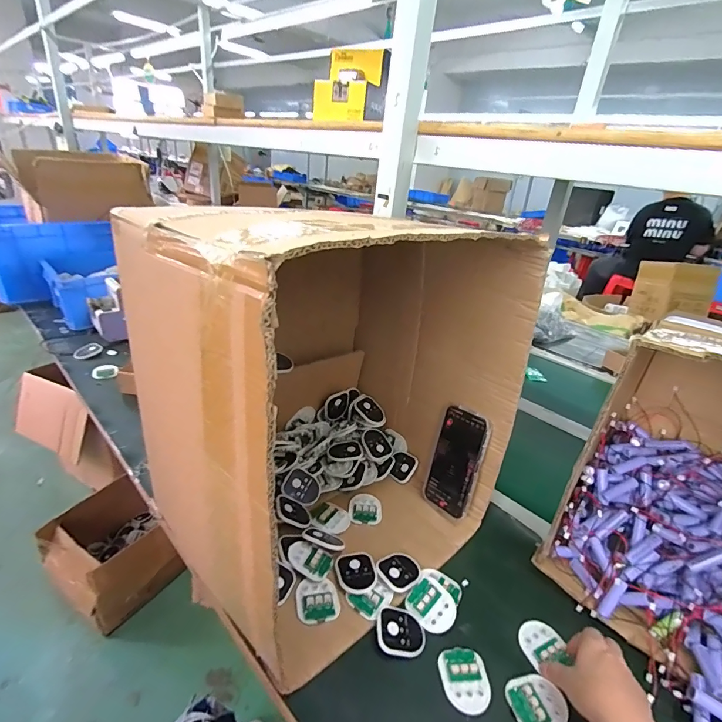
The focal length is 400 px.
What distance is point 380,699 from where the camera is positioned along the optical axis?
1.334ft

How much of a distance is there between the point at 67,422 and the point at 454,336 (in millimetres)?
1481

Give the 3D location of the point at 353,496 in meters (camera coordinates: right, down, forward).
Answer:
(-0.012, 0.214, 0.632)

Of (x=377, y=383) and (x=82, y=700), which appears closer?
(x=377, y=383)

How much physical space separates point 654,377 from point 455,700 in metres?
0.533

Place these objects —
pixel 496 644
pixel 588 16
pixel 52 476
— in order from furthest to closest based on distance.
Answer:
pixel 52 476 → pixel 588 16 → pixel 496 644

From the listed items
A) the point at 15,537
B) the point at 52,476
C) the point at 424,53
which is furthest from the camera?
the point at 52,476

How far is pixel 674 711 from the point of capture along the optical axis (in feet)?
1.381

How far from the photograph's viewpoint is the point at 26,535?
144.3 centimetres

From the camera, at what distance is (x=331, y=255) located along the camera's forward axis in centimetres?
62.5

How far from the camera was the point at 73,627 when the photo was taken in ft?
3.666

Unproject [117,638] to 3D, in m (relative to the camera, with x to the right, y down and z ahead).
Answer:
(-0.676, 0.770, 1.112)

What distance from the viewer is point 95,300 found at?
1.123 m

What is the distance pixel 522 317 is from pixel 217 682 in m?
1.179

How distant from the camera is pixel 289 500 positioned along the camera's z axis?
0.584m

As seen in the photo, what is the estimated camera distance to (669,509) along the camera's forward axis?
1.747 feet

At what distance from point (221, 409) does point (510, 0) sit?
2.647 meters

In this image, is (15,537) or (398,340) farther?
(15,537)

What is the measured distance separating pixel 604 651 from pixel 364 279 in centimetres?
56.6

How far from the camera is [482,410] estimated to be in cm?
58.4

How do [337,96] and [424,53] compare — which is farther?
[337,96]

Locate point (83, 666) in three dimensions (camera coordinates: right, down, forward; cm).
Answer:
(-73.1, 80.5, 105.9)

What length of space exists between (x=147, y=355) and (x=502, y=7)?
2558mm
